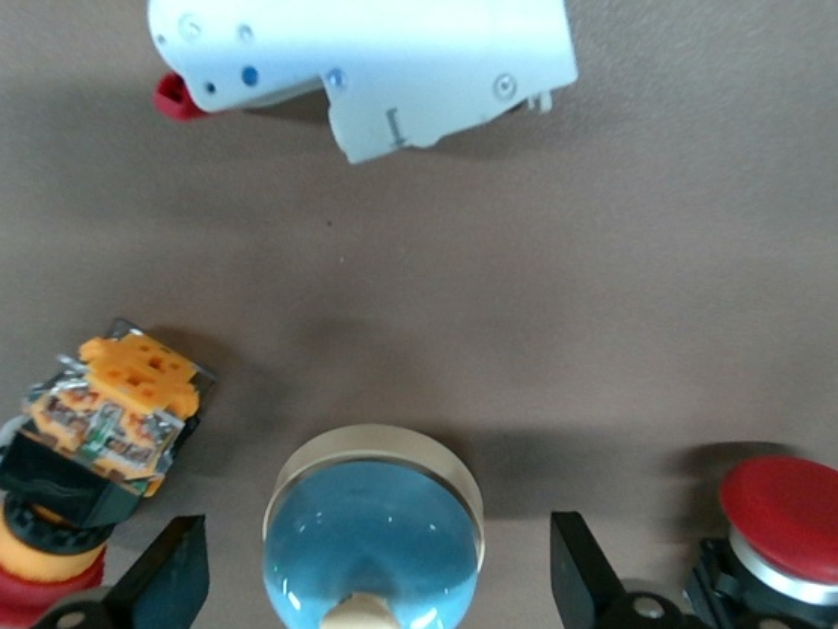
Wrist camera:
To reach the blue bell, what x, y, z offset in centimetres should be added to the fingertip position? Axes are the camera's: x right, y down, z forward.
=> (0.0, -0.2, -2.3)
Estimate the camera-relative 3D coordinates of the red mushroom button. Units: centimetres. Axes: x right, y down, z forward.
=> (8.9, 5.0, 13.3)
